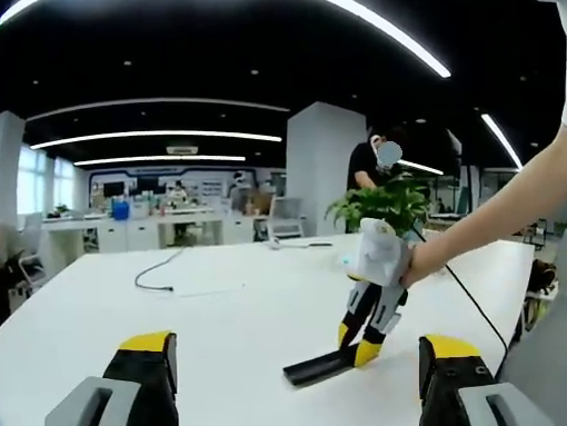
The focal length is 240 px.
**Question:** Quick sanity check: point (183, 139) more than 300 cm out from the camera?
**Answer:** yes

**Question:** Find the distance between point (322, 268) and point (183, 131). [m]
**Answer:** about 4.984 m

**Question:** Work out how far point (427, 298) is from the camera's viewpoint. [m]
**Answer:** about 0.463 m

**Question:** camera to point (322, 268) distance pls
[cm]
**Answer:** about 76.4 cm

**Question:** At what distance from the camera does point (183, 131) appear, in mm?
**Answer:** about 4681 mm

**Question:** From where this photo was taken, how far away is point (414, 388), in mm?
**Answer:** about 202 mm

